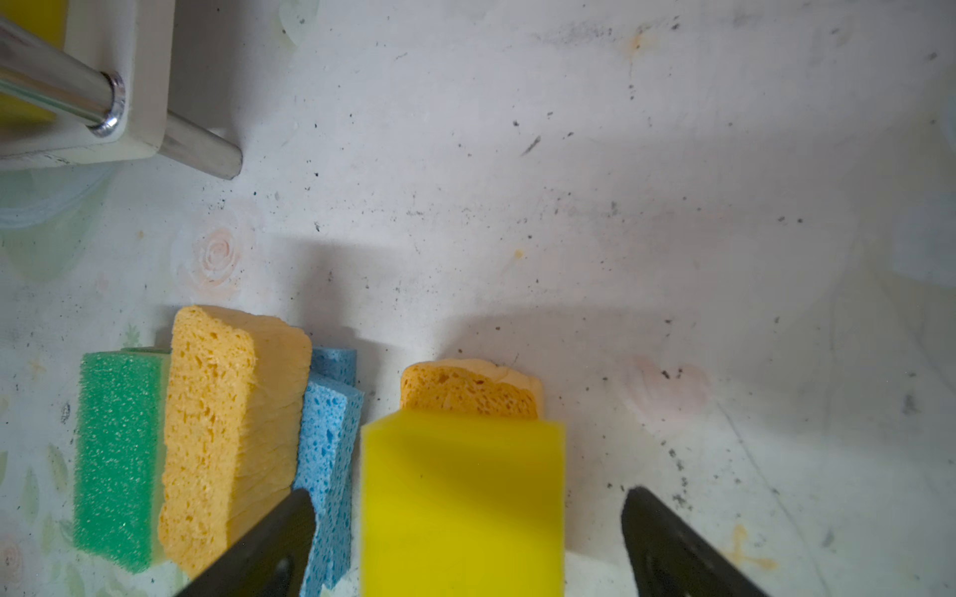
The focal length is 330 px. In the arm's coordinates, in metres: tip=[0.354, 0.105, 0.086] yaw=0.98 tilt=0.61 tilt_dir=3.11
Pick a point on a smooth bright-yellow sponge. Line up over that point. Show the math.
Smooth bright-yellow sponge: pixel (463, 477)
Where the gripper would land: (479, 486)
Offset right in the image ≈ -0.005 m
Offset up in the image ≈ 0.002 m
Image right, in the arm's axes = (cos(yaw), sin(yaw)) = (cos(0.98), sin(0.98)) = (0.557, 0.830)
Image up, in the arm's axes = (-sin(yaw), cos(yaw)) = (-0.830, 0.557)
Move = offset right × image right + offset up × image up = -0.005 × (0.557, 0.830) + 0.002 × (-0.830, 0.557) = (-0.004, -0.003) m
Goal = tip + move = (0.354, 0.105) + (-0.004, -0.003) = (0.350, 0.102) m
Distance to move = √((-0.004)² + (-0.003)²) = 0.005 m
Already lined up (within 0.02 m)? 0.005 < 0.02, so yes
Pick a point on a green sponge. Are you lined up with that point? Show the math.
Green sponge: pixel (121, 450)
Where the gripper would land: (479, 486)
Offset right in the image ≈ -0.228 m
Offset up in the image ≈ -0.018 m, ignoring height (the point only appears above the landing spot because of the viewpoint)
Image right, in the arm's axes = (cos(yaw), sin(yaw)) = (cos(0.98), sin(0.98)) = (0.557, 0.830)
Image up, in the arm's axes = (-sin(yaw), cos(yaw)) = (-0.830, 0.557)
Move = offset right × image right + offset up × image up = -0.228 × (0.557, 0.830) + (-0.018) × (-0.830, 0.557) = (-0.112, -0.199) m
Goal = tip + move = (0.354, 0.105) + (-0.112, -0.199) = (0.242, -0.094) m
Distance to move = √((-0.112)² + (-0.199)²) = 0.228 m
Lined up (within 0.02 m)? 0.228 ≥ 0.02, so no
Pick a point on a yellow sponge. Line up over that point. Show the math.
Yellow sponge: pixel (240, 359)
Where the gripper would land: (479, 486)
Offset right in the image ≈ -0.105 m
Offset up in the image ≈ 0.035 m
Image right, in the arm's axes = (cos(yaw), sin(yaw)) = (cos(0.98), sin(0.98)) = (0.557, 0.830)
Image up, in the arm's axes = (-sin(yaw), cos(yaw)) = (-0.830, 0.557)
Move = offset right × image right + offset up × image up = -0.105 × (0.557, 0.830) + 0.035 × (-0.830, 0.557) = (-0.088, -0.068) m
Goal = tip + move = (0.354, 0.105) + (-0.088, -0.068) = (0.266, 0.037) m
Distance to move = √((-0.088)² + (-0.068)²) = 0.111 m
Already lined up (within 0.02 m)? 0.111 ≥ 0.02, so no
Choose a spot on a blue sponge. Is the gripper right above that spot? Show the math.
Blue sponge: pixel (333, 401)
Where the gripper would land: (479, 486)
Offset right in the image ≈ -0.084 m
Offset up in the image ≈ 0.015 m
Image right, in the arm's axes = (cos(yaw), sin(yaw)) = (cos(0.98), sin(0.98)) = (0.557, 0.830)
Image up, in the arm's axes = (-sin(yaw), cos(yaw)) = (-0.830, 0.557)
Move = offset right × image right + offset up × image up = -0.084 × (0.557, 0.830) + 0.015 × (-0.830, 0.557) = (-0.059, -0.061) m
Goal = tip + move = (0.354, 0.105) + (-0.059, -0.061) = (0.295, 0.044) m
Distance to move = √((-0.059)² + (-0.061)²) = 0.085 m
Lined up (within 0.02 m)? 0.085 ≥ 0.02, so no
